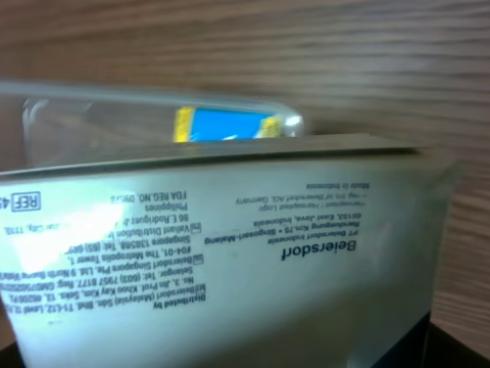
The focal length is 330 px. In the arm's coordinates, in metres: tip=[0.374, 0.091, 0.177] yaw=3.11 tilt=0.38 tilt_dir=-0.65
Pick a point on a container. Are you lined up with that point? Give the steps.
Container: at (25, 126)
Spot straight below the gripper: (307, 179)
Gap right in the picture ≈ -0.307 m
Gap up in the picture ≈ 0.036 m
Picture right, in the arm's axes = (cos(yaw), sin(yaw)) = (cos(3.11), sin(3.11)) = (-1.000, 0.032)
Picture up, in the arm's axes = (-sin(yaw), cos(yaw)) = (-0.032, -1.000)
Move = gap right × picture right + gap up × picture up = -0.307 × (-1.000, 0.032) + 0.036 × (-0.032, -1.000) = (0.306, -0.046) m
Target = tip + move = (0.374, 0.091) + (0.306, -0.046) = (0.680, 0.045) m
Length of the move = √(0.306² + (-0.046)²) = 0.309 m
Lined up (within 0.02 m)? 0.309 ≥ 0.02, so no
